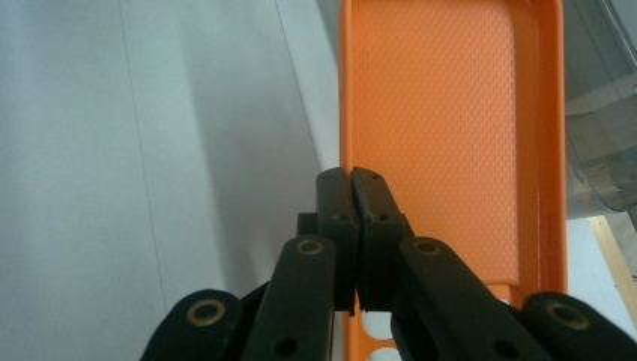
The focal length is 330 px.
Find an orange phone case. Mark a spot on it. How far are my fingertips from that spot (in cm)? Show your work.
Where the fingertips would meet: at (343, 199), depth ≈ 11.2 cm
Orange phone case: at (452, 63), depth ≈ 10.1 cm
Ahead = object depth - fingertip depth = 10.1 - 11.2 = -1.1 cm
Right of the fingertips ≈ 3.3 cm
Down from the fingertips ≈ -4.3 cm
Straight-line distance = √(ahead² + right² + down²) = √((-1.1)² + 3.3² + (-4.3)²) = 5.5 cm
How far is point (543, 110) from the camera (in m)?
0.102
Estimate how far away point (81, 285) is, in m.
0.124
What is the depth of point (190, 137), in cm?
16.3
